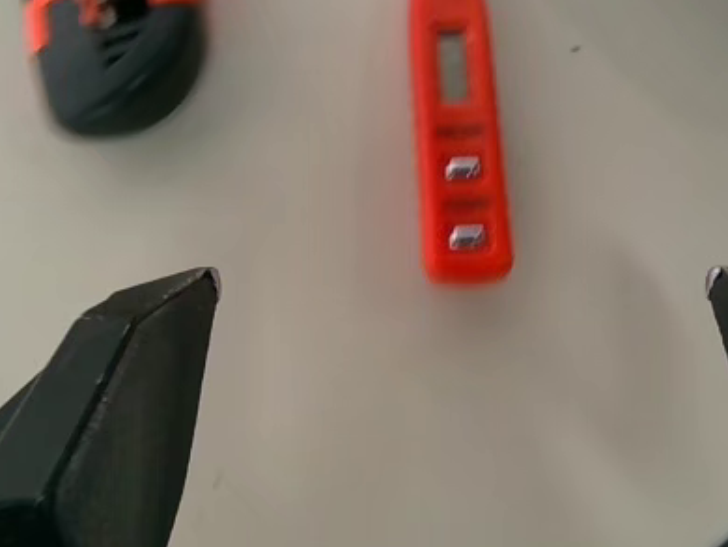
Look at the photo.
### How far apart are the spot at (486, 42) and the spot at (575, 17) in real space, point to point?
Approximately 2.3 centimeters.

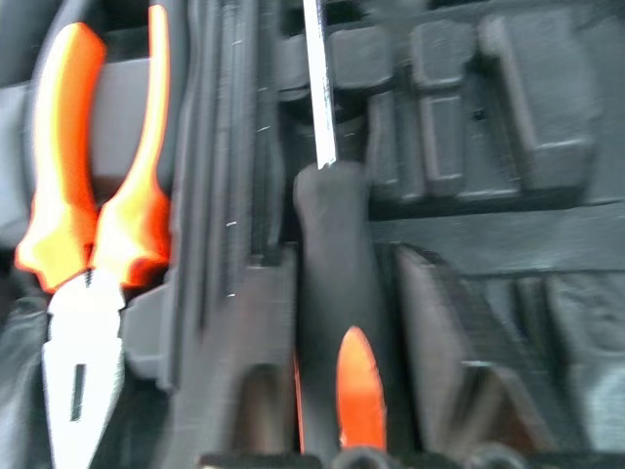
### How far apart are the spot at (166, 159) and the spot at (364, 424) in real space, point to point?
Approximately 8.4 centimeters.

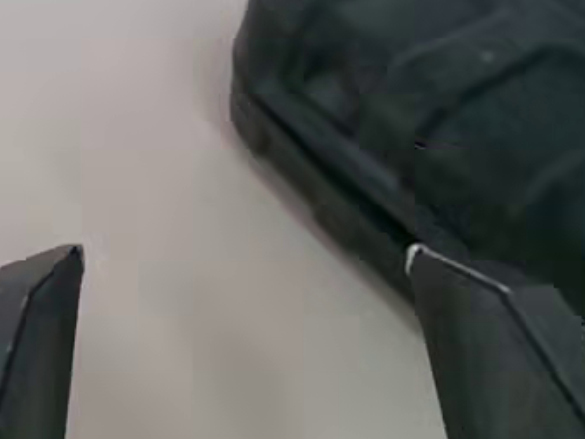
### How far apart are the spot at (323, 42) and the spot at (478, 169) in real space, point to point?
Approximately 5.3 centimeters.

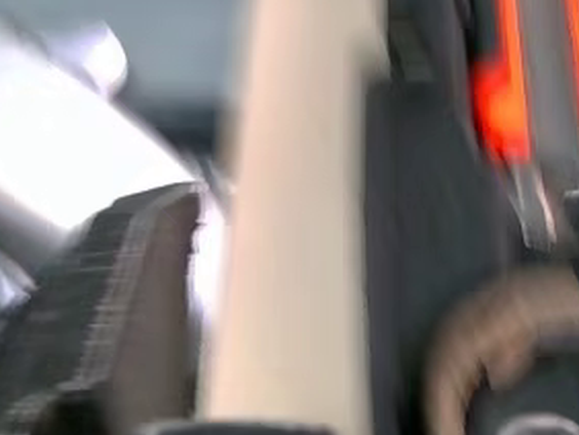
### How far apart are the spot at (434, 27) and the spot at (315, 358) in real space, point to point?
Approximately 7.4 centimeters.

